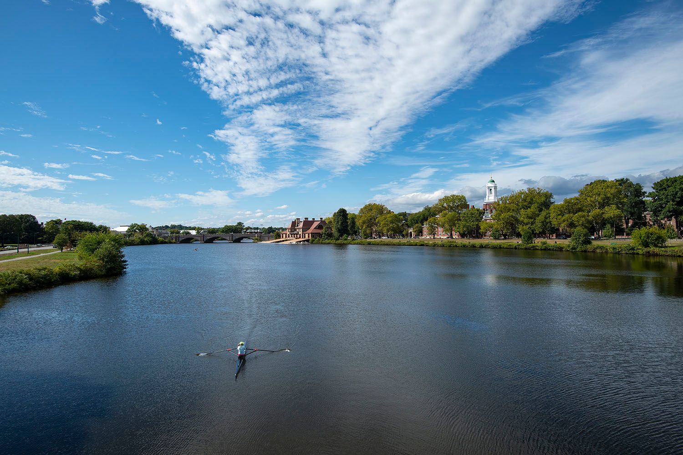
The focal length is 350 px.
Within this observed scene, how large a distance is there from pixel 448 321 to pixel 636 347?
805 centimetres

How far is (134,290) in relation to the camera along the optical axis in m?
29.9

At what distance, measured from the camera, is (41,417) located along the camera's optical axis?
10.2 metres

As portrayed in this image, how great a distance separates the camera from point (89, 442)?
8969 mm

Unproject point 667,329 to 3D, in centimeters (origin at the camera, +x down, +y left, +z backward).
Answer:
(517, -1654, -1784)

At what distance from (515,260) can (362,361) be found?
48.7m

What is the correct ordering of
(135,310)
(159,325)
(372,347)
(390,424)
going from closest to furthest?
(390,424)
(372,347)
(159,325)
(135,310)

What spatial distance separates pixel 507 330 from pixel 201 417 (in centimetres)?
1469

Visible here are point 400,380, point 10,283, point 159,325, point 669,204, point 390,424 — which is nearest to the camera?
point 390,424

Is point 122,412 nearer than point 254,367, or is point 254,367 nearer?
point 122,412

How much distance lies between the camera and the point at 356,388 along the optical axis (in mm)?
11719

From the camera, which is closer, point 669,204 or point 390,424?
point 390,424

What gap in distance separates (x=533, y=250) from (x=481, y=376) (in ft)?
239

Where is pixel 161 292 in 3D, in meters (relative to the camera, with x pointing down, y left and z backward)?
(5.43, 15.03, -29.41)

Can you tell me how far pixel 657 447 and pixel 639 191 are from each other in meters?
86.6

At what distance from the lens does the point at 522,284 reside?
31.5 meters

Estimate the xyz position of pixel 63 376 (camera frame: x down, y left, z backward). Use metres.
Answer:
(5.40, 10.04, -12.70)

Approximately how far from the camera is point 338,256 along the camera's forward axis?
68875mm

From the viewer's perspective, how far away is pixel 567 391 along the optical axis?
455 inches

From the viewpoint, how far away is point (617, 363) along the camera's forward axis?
1370cm

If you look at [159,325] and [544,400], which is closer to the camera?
[544,400]

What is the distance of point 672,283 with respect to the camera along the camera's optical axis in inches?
1218

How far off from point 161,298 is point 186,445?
66.6 ft
